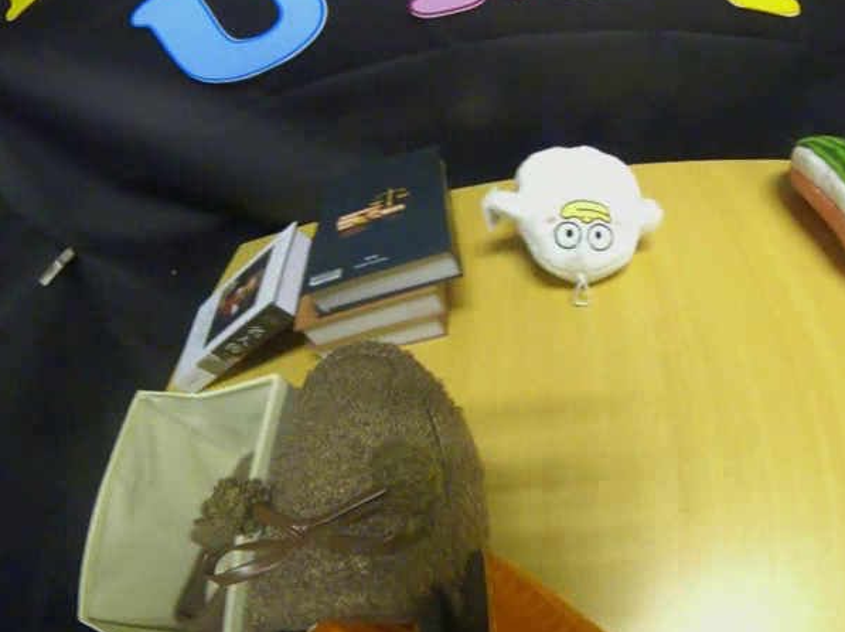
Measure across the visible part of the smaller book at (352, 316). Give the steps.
Real size ≈ 17.1 cm
Edges: (294, 322), (446, 308)
Apparent size = √((446 − 294)² + (322 − 308)²) = 153 px
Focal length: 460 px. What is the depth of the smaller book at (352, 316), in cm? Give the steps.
Distance from the camera = focal length × real size ÷ apparent size = 460 × 17.1 ÷ 153 = 51.4 cm
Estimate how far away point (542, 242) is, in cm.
47.2
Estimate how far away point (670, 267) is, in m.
0.483
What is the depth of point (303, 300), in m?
0.511
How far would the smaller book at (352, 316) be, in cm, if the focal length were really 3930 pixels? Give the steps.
Distance from the camera = focal length × real size ÷ apparent size = 3930 × 17.1 ÷ 153 = 439.2 cm
